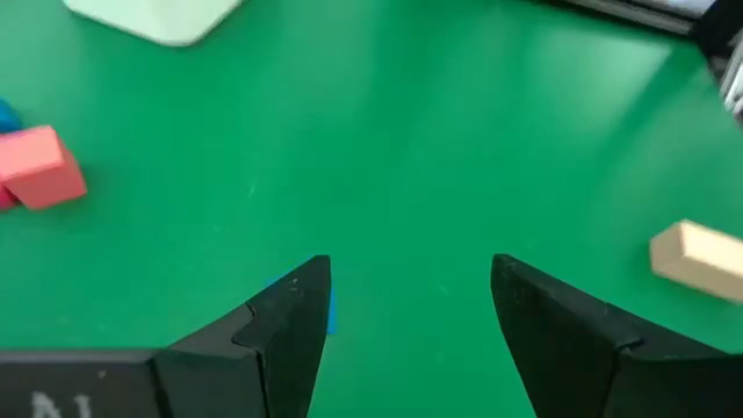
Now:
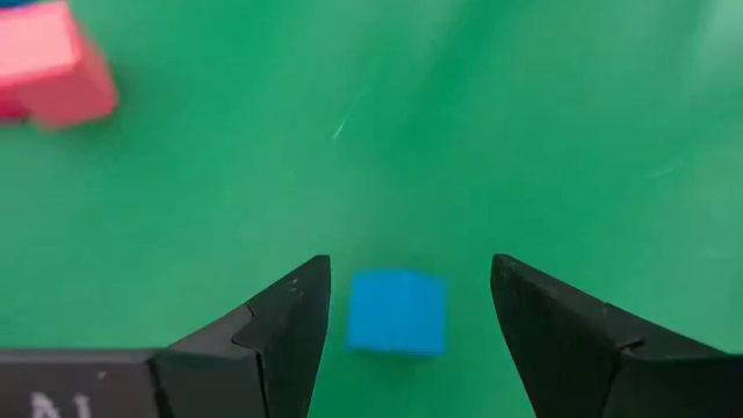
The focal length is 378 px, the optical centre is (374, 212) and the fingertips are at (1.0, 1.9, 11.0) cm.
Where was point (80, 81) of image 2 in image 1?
[63, 174]
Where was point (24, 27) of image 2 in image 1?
[19, 145]
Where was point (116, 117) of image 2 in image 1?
[85, 199]
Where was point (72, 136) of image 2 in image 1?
[51, 214]
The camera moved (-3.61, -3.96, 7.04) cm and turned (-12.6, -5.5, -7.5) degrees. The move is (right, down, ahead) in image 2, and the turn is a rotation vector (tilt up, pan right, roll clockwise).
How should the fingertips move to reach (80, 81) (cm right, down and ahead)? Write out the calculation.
Same point in image 1: (63, 174)
Lens distortion: small, but the point shifts too little to triangulate reliably
Estimated depth ≈ 14.3 cm
Right of the camera ≈ -11.3 cm
Down from the camera ≈ -5.0 cm
Offset = (right, down, depth) − fingertips = (-11.3, -5.0, 14.3) − (1.0, 1.9, 11.0) = (-12.3, -6.9, 3.3) cm
Between the fingers? no
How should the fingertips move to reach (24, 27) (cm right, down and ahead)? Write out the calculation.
Same point in image 1: (19, 145)
Lens distortion: small
Corrected for the turn = (19, 145) rotated by (12.6, 5.5, 7.5) degrees = (75, 19)
Parallax in x = 75 − 24 = 51 px
Pixels from centre = 75 − 374 = -299 px
Depth = (focal length × move right − pixels from centre × move ahead) ÷ parallax = (378 × (-3.61) − (-299) × 7.04) ÷ 51 = (-1364.58 − (-2104.96)) ÷ 51 = 740.38 ÷ 51 = 14.5 cm
Right of the camera ≈ -13.6 cm
Down from the camera ≈ -7.2 cm
Offset = (right, down, depth) − fingertips = (-13.6, -7.2, 14.5) − (1.0, 1.9, 11.0) = (-14.6, -9.1, 3.5) cm
Between the fingers? no
